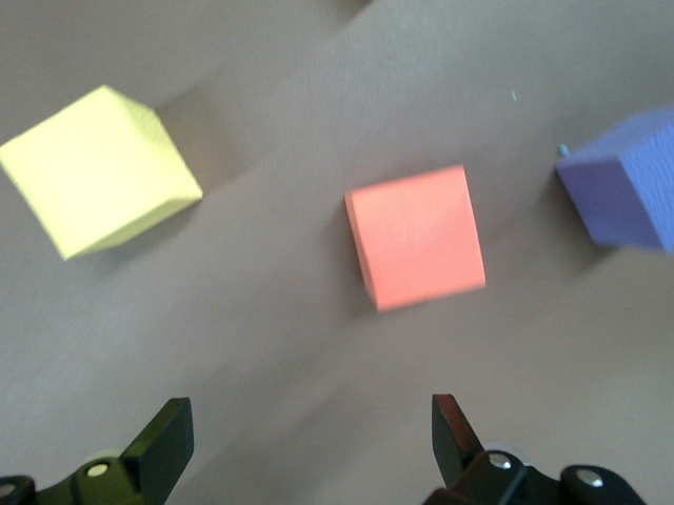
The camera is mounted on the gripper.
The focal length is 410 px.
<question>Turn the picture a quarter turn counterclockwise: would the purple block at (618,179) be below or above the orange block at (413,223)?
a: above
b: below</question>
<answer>a</answer>
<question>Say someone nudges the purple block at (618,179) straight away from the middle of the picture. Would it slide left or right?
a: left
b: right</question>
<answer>b</answer>
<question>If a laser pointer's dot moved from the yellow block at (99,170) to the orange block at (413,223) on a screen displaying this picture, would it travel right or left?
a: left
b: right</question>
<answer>b</answer>
